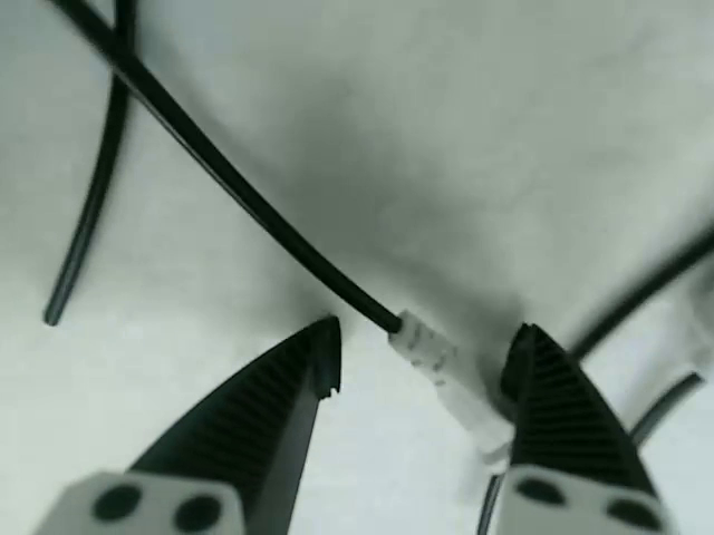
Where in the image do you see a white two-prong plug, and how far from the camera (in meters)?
[445, 378], 0.117 meters

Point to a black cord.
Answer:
(224, 172)

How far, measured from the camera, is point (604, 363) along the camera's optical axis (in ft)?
0.450

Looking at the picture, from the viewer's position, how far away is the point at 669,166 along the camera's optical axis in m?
0.114

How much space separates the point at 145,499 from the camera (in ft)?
0.238

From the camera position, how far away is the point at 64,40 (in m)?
0.089

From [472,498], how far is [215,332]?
0.095 meters

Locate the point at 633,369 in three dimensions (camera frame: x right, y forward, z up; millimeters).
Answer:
(72, 139, -28)

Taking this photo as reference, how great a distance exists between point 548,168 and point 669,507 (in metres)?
0.132

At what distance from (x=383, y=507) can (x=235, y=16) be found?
136mm

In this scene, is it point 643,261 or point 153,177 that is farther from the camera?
point 643,261

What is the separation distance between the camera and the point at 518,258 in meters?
0.119

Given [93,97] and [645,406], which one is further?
[645,406]

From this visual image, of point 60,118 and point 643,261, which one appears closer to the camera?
point 60,118

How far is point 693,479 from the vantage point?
163mm

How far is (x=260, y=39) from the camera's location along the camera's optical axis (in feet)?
0.304

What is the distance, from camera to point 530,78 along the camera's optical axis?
102 millimetres

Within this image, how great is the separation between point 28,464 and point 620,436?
14.0 cm

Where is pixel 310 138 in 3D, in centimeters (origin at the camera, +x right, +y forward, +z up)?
(-1.2, 10.1, 2.6)
